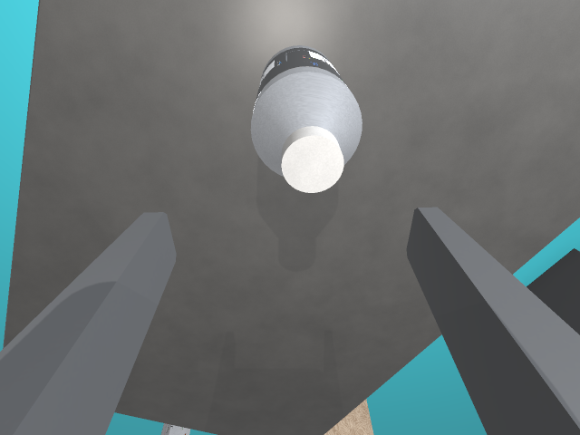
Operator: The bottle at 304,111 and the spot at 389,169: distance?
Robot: About 19.0 cm.
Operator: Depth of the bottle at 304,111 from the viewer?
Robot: About 17.4 cm.
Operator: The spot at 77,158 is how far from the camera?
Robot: About 32.7 cm.
